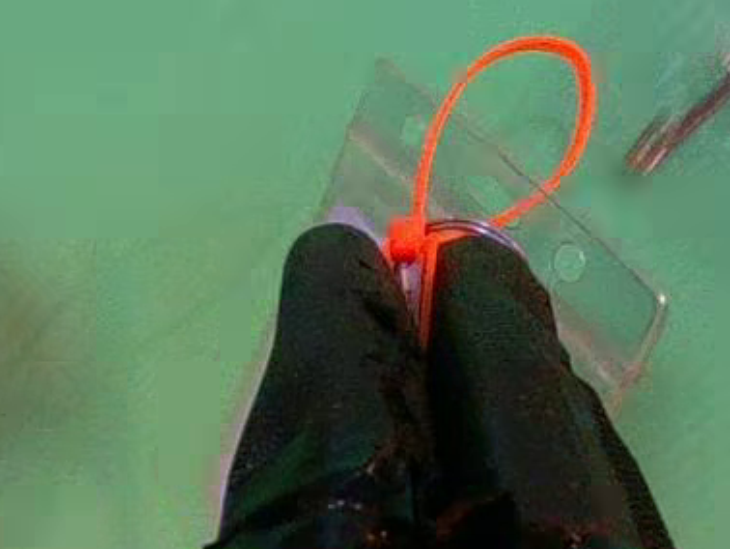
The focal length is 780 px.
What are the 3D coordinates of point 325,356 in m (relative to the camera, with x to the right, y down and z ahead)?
(-0.003, 0.007, 0.068)

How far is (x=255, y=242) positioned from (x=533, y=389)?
106mm

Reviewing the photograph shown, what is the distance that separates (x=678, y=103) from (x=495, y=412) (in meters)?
0.080

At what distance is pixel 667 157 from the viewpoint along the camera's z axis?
0.125 metres

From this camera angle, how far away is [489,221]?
0.131m

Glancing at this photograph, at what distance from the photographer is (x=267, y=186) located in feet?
0.531

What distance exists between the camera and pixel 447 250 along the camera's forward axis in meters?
0.090

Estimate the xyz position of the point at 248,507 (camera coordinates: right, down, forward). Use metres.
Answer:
(-0.009, 0.018, 0.063)

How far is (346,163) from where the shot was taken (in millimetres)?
151

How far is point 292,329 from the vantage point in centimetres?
7.3

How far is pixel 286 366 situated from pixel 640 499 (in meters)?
0.031

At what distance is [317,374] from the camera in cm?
6.6

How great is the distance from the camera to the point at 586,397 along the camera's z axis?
0.073m

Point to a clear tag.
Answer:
[576, 258]
